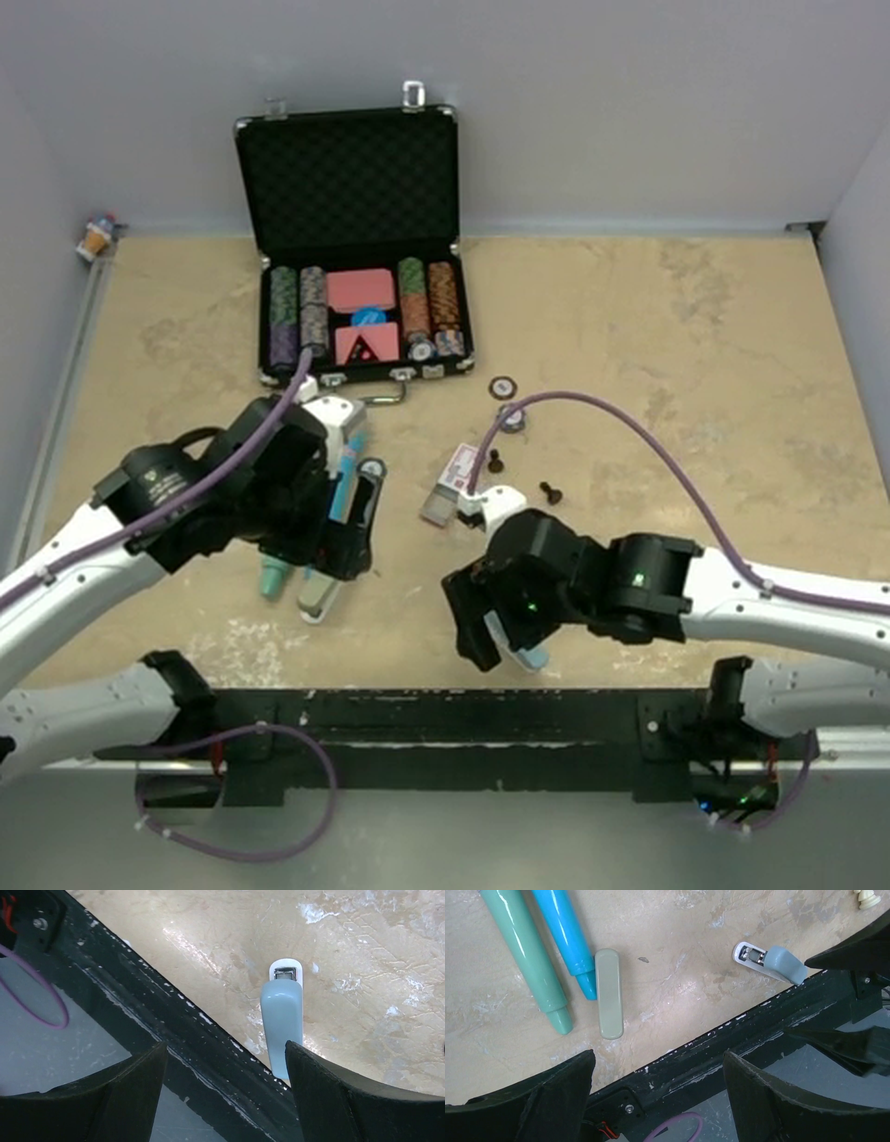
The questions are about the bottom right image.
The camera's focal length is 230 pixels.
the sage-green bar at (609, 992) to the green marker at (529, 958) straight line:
0.09 m
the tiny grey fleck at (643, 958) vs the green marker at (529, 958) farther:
the tiny grey fleck
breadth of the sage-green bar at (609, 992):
0.03 m
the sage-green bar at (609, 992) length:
0.10 m
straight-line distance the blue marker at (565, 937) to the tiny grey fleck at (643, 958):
0.10 m
